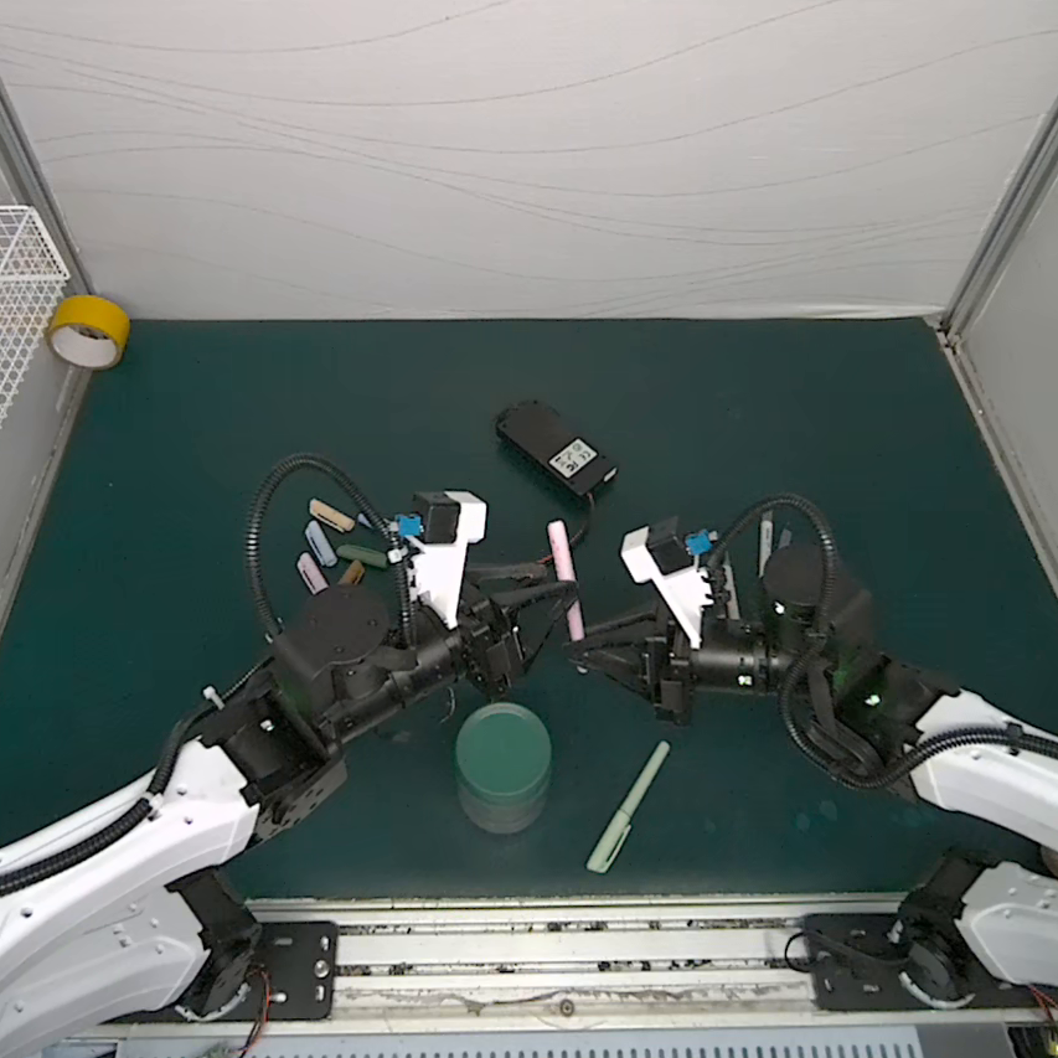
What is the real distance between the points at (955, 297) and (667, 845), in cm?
84.1
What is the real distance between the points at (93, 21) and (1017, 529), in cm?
116.9
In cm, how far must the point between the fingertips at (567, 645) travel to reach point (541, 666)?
7.5
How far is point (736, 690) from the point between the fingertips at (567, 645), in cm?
13.6
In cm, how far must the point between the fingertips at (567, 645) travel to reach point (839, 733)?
21.4
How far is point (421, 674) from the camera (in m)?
0.64
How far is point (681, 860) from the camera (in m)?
0.81
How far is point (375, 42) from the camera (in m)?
0.96
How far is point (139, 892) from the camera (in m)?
0.51
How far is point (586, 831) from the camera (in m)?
0.82
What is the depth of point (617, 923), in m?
0.79
